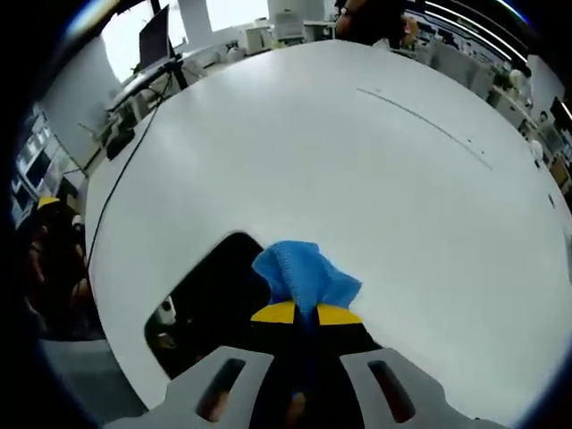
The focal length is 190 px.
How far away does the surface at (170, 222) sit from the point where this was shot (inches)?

roughly 6.8in

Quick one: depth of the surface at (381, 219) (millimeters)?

roughly 161mm

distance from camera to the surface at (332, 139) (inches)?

roughly 8.4in

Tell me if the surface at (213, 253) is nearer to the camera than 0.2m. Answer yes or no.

yes

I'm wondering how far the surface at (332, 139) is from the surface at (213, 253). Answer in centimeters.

roughly 18.2cm

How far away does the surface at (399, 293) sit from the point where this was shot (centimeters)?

roughly 12.9cm

